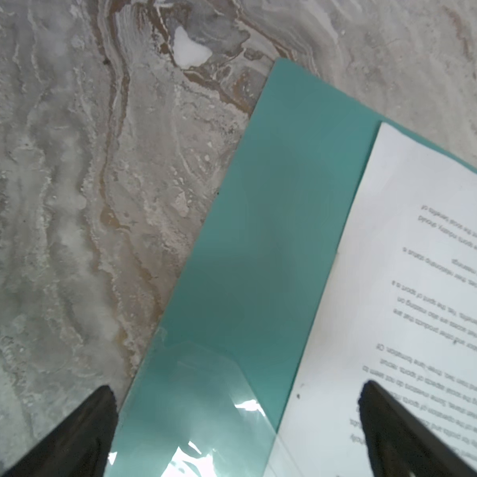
1. How far left/right must the TCP travel to sit in line with the sheet located at (471, 309)? A rough figure will do.
right by 13 centimeters
2. distance gripper fingertips→the teal folder located at (237, 318)? A rough figure will do.
4 centimeters
3. How far ahead of the fingertips, along the gripper's axis, is the sheet located at (471, 309)? A rough figure will do.
6 centimeters
